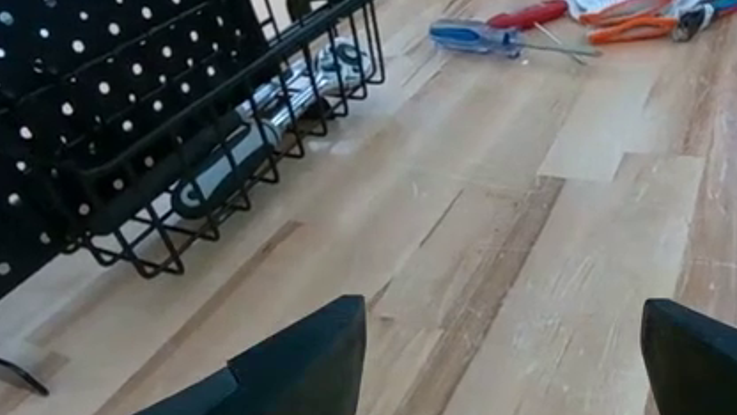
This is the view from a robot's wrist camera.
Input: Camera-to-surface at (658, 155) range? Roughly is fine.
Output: 31 cm
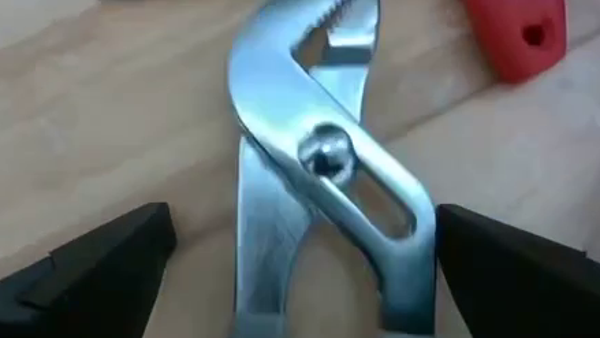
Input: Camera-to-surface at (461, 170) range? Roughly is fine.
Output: 12 cm
